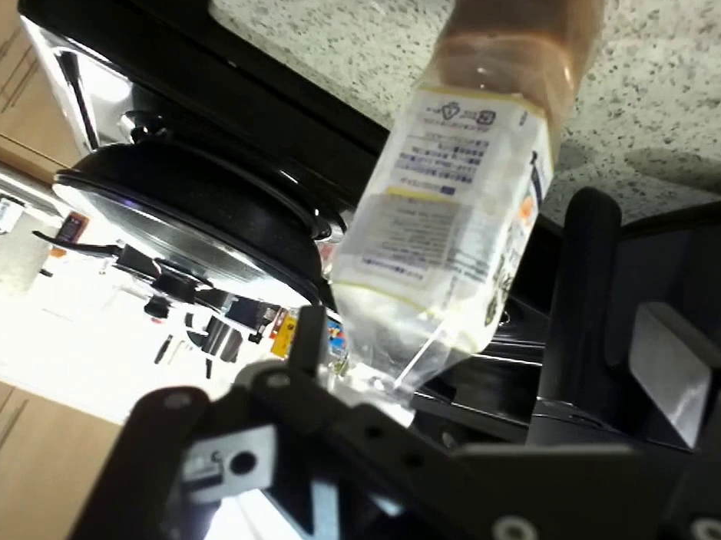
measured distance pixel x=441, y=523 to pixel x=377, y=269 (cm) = 12.5
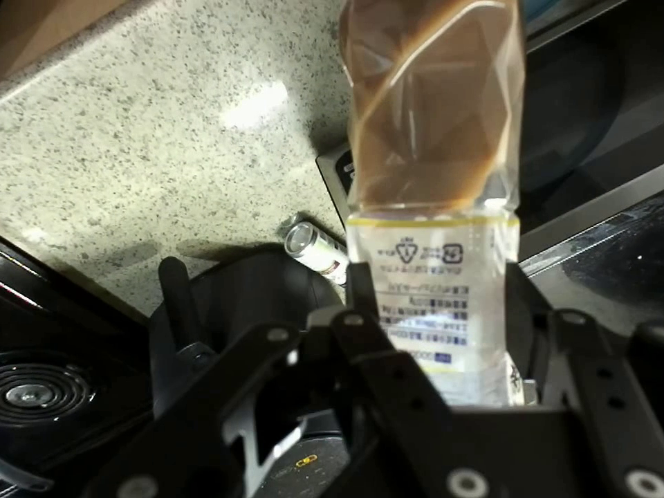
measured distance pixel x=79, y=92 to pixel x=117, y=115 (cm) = 4.0
